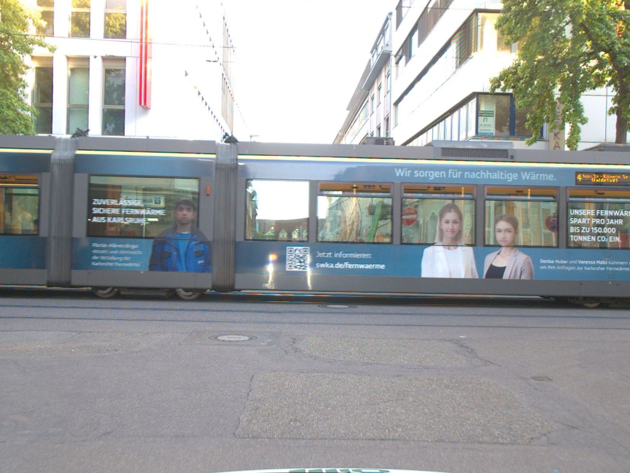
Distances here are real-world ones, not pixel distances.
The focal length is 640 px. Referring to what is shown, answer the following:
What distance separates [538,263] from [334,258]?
4371 mm

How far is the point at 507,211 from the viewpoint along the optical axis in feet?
44.6

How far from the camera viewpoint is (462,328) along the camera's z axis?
10.8 m

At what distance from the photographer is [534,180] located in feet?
45.0

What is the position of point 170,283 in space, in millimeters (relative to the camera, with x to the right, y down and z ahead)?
(-3030, 940, 13292)

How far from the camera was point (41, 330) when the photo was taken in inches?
375

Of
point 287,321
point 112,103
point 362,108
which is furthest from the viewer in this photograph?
point 362,108

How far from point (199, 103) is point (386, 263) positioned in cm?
1825

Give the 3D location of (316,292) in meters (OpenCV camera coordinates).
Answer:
(0.04, 1.12, 13.48)

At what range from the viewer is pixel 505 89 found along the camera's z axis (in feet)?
69.3

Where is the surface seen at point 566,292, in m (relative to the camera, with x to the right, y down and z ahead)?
(5.38, 1.15, 13.69)

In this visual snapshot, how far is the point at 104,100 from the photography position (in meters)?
24.0

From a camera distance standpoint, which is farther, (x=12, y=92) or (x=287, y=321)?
(x=12, y=92)

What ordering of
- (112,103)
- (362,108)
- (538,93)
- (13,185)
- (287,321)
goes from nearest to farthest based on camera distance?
(287,321) → (13,185) → (538,93) → (112,103) → (362,108)

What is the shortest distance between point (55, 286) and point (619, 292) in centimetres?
1196

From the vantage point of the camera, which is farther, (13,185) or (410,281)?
(13,185)

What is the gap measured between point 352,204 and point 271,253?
3.39 metres

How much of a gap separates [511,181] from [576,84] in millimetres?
7486

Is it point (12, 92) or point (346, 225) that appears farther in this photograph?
point (12, 92)

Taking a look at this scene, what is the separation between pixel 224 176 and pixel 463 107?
636 inches

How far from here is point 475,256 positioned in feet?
44.6

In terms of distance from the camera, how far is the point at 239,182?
13.5 m

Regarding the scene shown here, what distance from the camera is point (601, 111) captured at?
24.8 m
